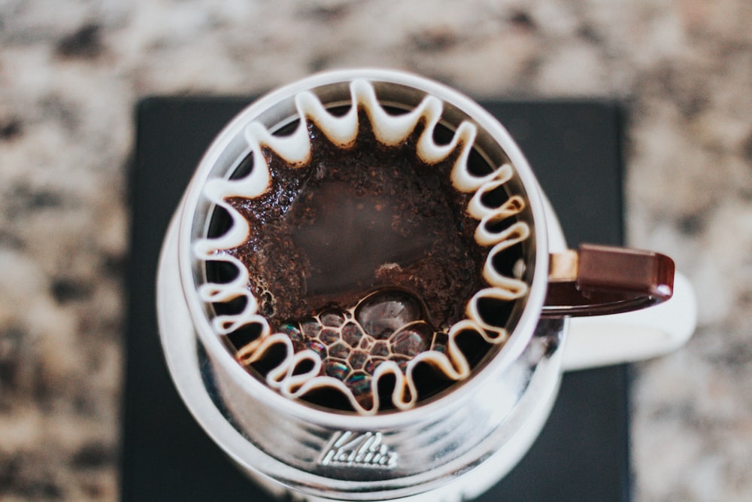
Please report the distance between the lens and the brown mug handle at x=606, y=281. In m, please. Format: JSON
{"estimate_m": 0.289}
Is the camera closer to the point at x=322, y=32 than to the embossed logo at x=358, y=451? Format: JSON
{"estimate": false}
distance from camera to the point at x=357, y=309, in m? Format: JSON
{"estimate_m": 0.353}
